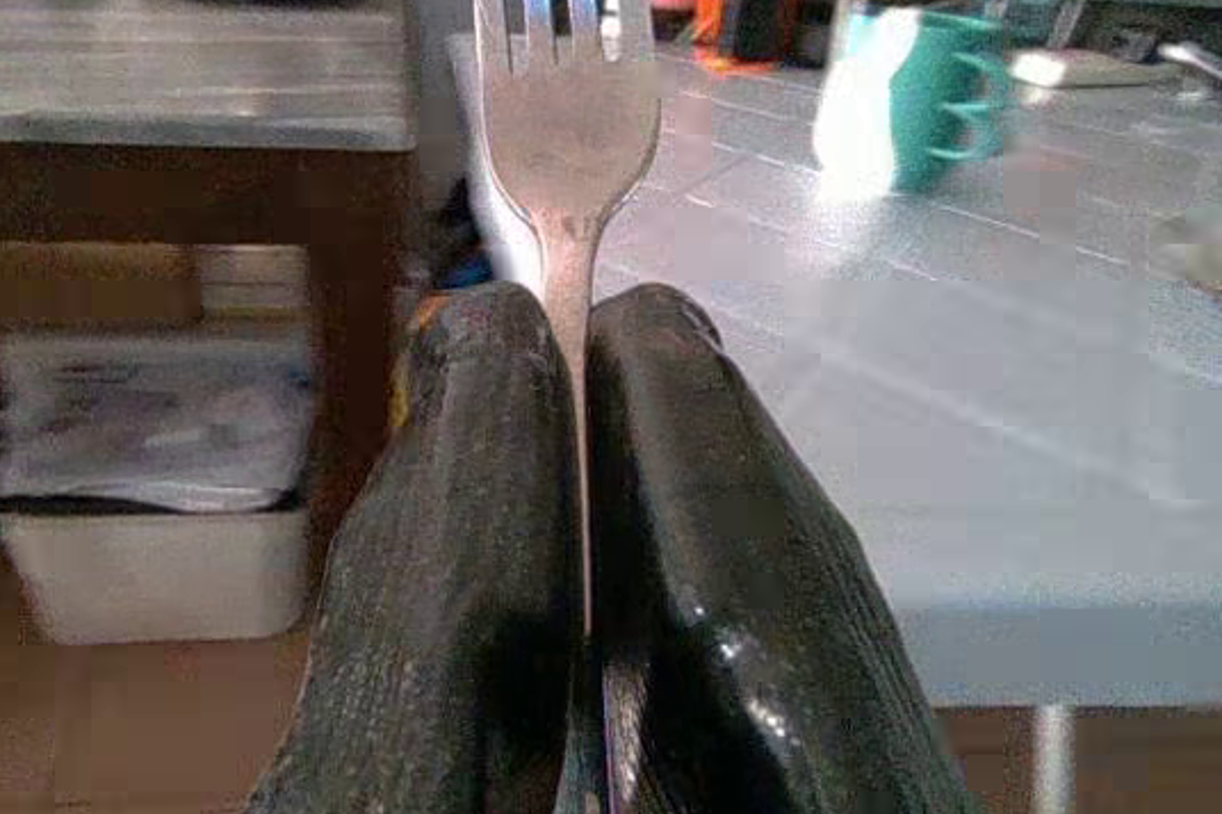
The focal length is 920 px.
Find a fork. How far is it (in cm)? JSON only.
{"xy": [571, 112], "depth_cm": 11.8}
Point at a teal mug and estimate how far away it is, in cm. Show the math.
Location: (915, 94)
Opposite edges: (825, 87), (1005, 113)
Size in pixels = √((1005 - 825)² + (113 - 87)²) = 182 px
True size ≈ 8.9 cm
Depth = focal length × true size / size in pixels = 920 × 8.9 / 182 = 45.0 cm
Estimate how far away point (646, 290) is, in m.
0.096
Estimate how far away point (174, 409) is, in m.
1.046
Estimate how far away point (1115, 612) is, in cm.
22.0
